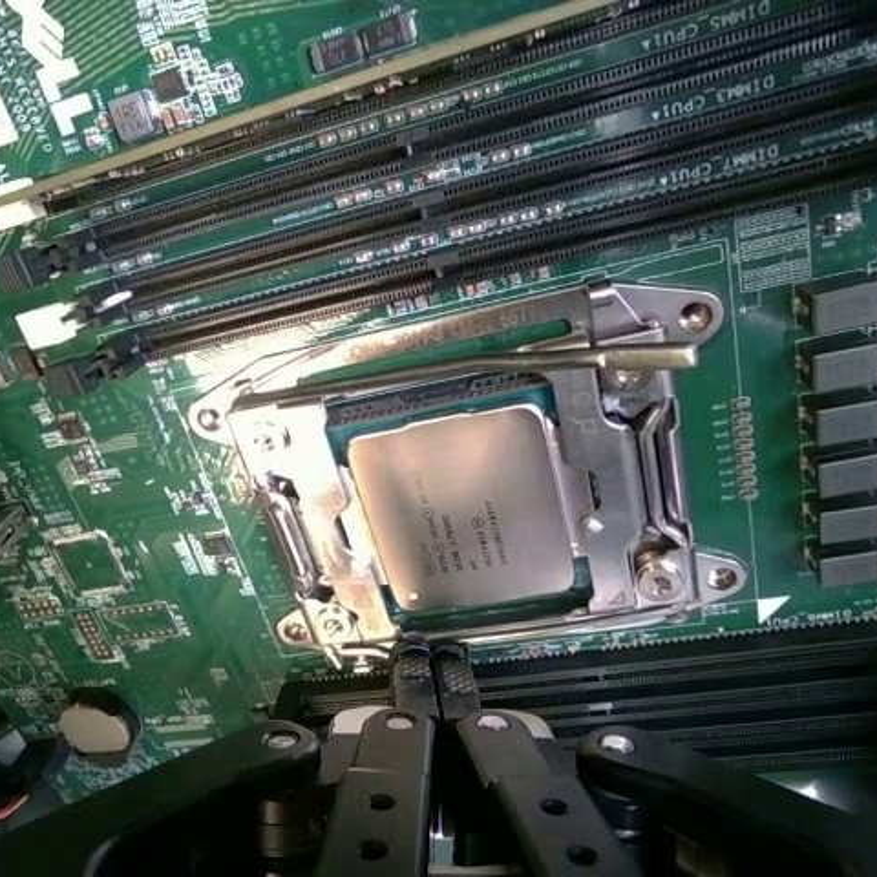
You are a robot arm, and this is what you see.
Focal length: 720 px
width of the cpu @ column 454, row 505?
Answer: That'd be about 38 millimeters.
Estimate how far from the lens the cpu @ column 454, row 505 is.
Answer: 142 millimeters or so.
